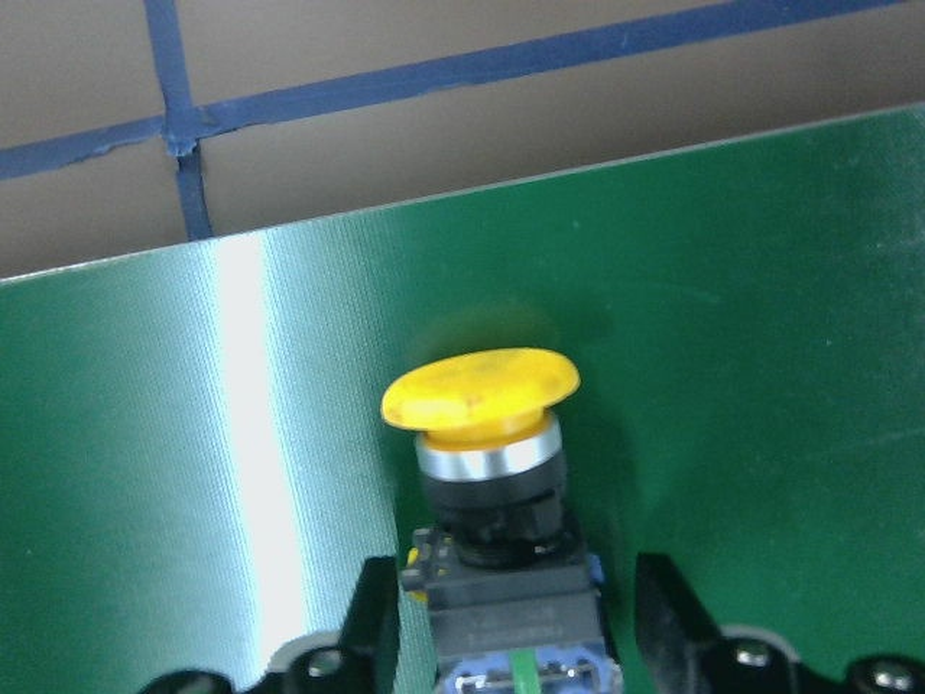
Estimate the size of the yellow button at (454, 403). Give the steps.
Physical size ≈ 4.2 cm
Edges: (383, 414), (578, 384)
Size in pixels = √((578 - 383)² + (414 - 384)²) = 197 px
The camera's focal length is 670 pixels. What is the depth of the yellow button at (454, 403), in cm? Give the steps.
Depth = focal length × physical size / size in pixels = 670 × 4.2 / 197 = 14.3 cm
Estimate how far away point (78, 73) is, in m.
0.220
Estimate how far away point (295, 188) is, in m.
0.220
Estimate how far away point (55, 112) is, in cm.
22.2
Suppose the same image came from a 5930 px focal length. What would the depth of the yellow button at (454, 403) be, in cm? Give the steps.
Depth = focal length × physical size / size in pixels = 5930 × 4.2 / 197 = 126.4 cm
